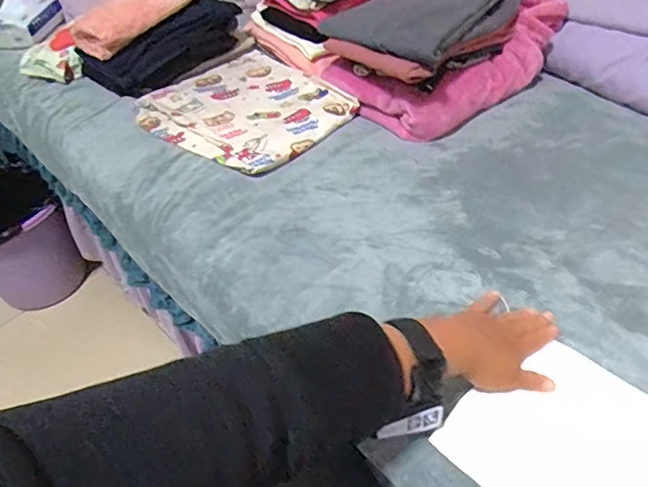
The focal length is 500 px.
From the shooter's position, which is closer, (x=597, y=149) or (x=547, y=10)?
(x=597, y=149)

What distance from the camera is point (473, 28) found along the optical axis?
0.751 metres

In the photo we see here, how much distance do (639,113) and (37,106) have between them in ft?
3.530

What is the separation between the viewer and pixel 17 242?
1132 millimetres

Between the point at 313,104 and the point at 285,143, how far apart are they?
0.117 metres

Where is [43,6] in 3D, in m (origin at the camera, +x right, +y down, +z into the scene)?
(-0.632, -0.534, 1.116)

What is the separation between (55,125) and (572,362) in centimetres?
91.1

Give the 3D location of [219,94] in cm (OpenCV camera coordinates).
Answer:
(-18.7, -26.8, 89.4)

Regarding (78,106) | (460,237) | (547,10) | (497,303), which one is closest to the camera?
(497,303)

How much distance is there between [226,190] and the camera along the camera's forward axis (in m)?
0.714

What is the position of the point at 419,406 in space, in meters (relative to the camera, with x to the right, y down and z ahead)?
(0.081, 0.139, 0.432)

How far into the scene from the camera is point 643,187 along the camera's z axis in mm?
686

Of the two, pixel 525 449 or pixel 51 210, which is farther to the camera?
pixel 51 210

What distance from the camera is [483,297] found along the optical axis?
55.6cm

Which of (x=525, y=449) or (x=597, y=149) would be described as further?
(x=597, y=149)

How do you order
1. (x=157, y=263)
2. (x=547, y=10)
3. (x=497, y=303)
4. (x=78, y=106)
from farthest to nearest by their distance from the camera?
(x=78, y=106), (x=547, y=10), (x=157, y=263), (x=497, y=303)

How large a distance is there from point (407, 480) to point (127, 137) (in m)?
0.687

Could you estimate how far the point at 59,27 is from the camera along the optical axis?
42.72 inches

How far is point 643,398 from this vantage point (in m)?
0.484

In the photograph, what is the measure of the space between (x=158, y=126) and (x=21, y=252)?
576mm

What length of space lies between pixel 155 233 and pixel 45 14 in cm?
74.8

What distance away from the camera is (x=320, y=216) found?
67.3cm

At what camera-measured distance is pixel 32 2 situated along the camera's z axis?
3.631 ft
